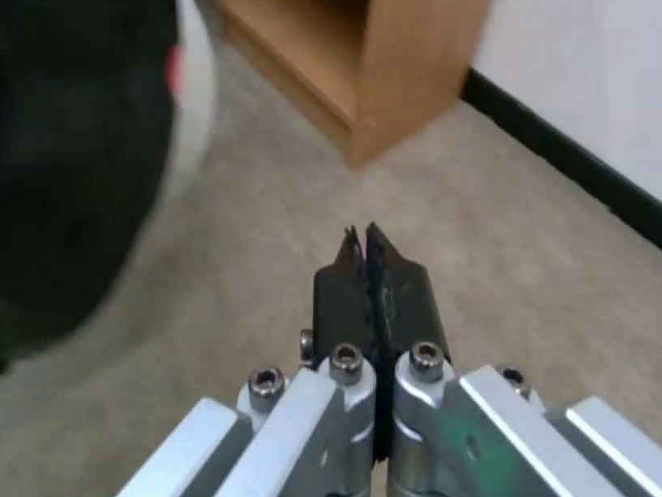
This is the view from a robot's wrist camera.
what is distance of the point at 23,491 to the camera 13.5 inches.
Is the point at 481,79 out past 47 inches from the camera? Answer yes or no. No.
Length of the straight line joining the point at 481,79 and the point at 228,183? 20.0 inches.
I wonder if the point at 151,398 is further away from the camera than the point at 501,467. Answer yes or no. Yes.
What's the distance from my viewpoint to the point at 289,450? 2.7 inches.
Distance of the point at 152,302 from the lens? 18.3 inches.
